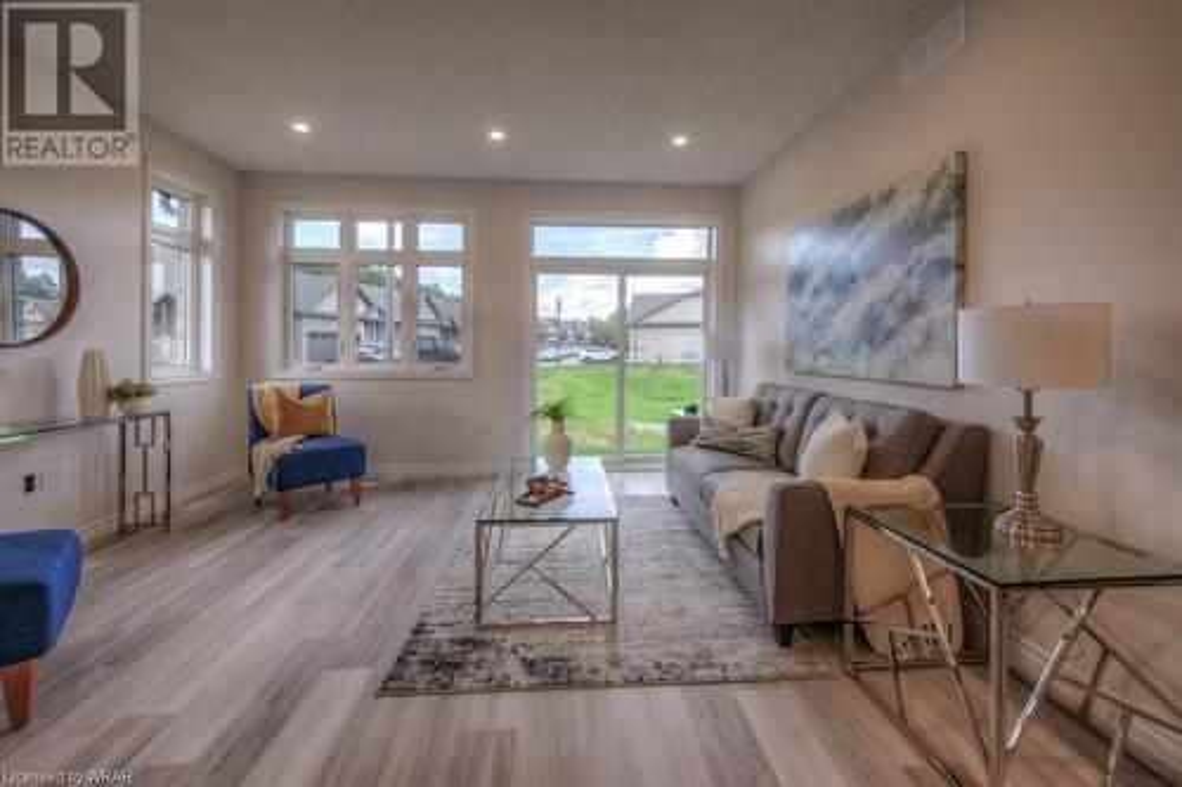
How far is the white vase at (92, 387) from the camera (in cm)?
317.0
